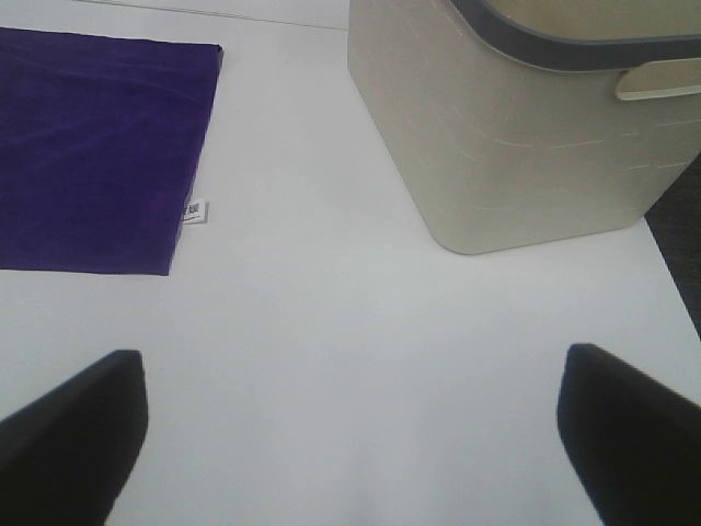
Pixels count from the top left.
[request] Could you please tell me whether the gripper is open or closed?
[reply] It is open.
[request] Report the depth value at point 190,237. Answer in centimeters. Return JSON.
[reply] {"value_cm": 44.7}
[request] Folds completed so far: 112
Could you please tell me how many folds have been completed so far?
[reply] So far, 112 folds have been completed.
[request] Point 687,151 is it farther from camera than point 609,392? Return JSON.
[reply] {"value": true}
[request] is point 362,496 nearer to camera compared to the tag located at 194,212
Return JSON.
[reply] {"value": true}
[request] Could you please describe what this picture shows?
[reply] A dark purple cloth with a small white tag and a beige bin with a grey rim rest on a white surface, with two dark gripper fingers visible at the lower corners.
